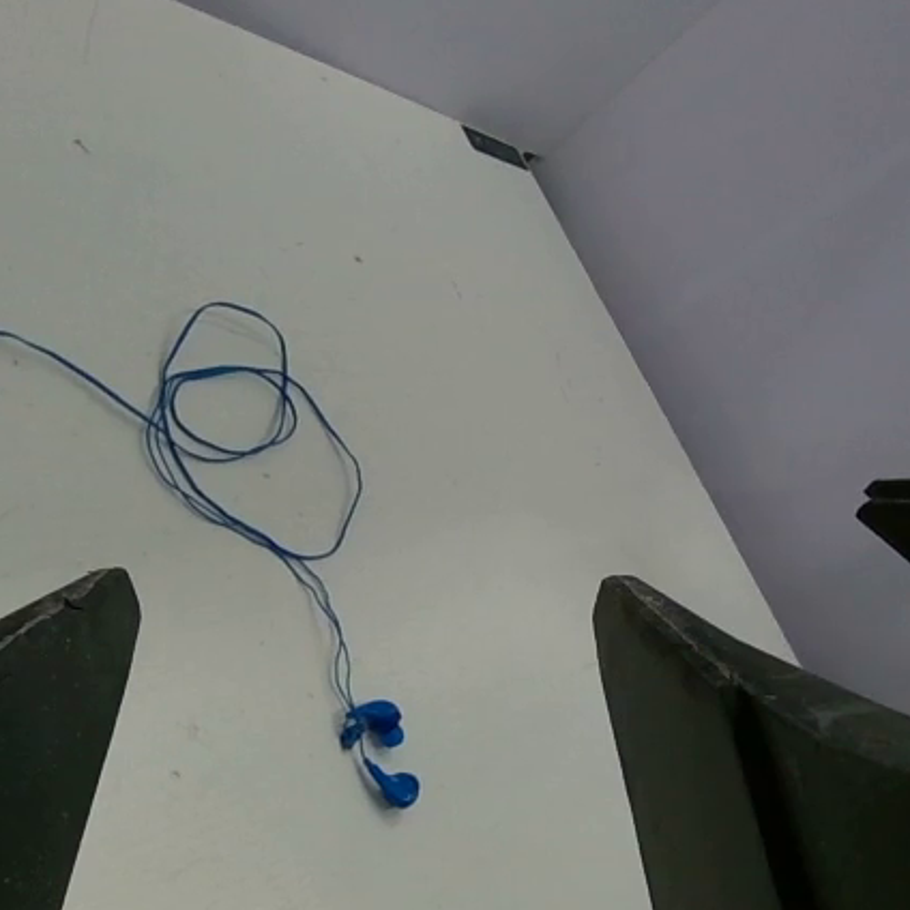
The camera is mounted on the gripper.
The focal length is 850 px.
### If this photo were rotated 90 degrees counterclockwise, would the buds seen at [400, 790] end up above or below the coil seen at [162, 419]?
Above.

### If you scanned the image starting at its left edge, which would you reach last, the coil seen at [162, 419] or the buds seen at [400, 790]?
The buds.

